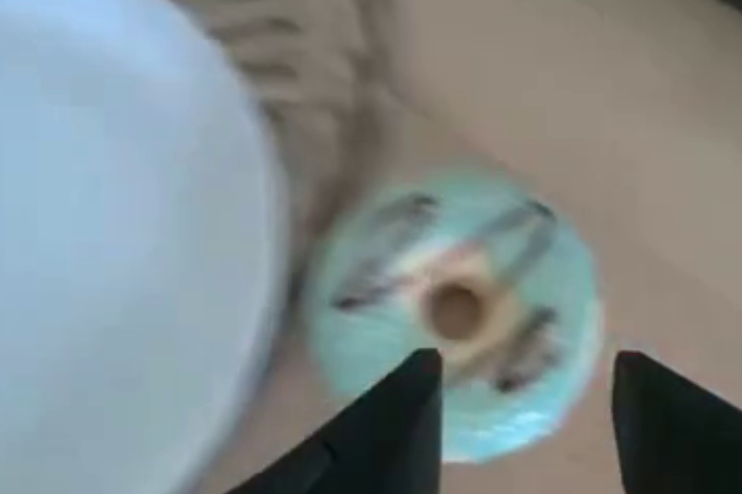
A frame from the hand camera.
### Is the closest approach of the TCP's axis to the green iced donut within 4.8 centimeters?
yes

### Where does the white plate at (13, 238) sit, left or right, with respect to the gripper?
left

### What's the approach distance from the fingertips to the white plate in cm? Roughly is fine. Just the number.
9

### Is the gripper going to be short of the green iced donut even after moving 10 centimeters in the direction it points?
no

